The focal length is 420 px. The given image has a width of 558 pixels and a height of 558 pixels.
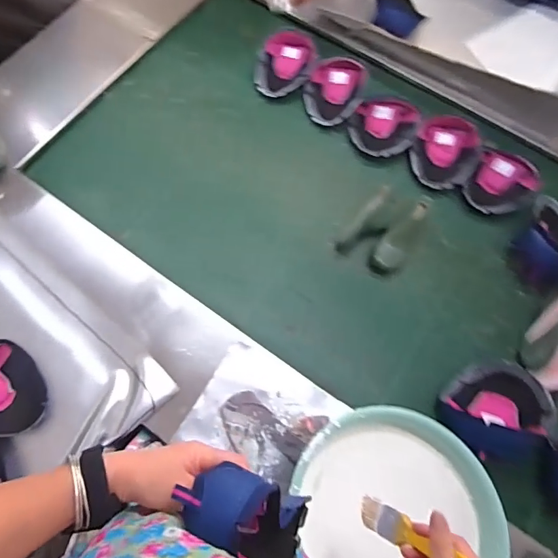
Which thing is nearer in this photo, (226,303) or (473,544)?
(473,544)

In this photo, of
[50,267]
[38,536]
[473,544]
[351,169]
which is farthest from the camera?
[351,169]

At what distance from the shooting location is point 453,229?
1.03 meters

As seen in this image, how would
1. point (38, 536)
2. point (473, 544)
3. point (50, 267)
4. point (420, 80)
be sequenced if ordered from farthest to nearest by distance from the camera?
point (420, 80), point (50, 267), point (473, 544), point (38, 536)

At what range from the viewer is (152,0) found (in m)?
1.10

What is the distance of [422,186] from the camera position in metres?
1.03

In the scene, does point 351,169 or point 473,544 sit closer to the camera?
point 473,544

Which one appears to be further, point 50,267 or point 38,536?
point 50,267

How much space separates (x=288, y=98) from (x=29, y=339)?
79.6 cm

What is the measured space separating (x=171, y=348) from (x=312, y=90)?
2.310 feet

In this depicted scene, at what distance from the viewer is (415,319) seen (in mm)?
921

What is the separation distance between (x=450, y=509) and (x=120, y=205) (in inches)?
32.25

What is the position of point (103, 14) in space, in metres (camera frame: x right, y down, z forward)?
(-0.467, -0.701, 1.042)

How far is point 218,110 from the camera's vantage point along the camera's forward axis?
100.2cm

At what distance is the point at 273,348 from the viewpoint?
884mm

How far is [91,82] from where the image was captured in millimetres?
1012

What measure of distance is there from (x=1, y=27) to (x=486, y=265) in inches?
58.18

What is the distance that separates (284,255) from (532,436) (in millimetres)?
529

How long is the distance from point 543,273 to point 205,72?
86.8 cm

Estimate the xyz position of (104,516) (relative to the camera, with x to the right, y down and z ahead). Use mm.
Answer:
(-166, 225, 388)

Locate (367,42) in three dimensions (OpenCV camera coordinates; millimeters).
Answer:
(214, -597, 1098)

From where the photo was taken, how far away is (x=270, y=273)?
90.4 centimetres

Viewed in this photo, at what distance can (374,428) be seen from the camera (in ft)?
2.30
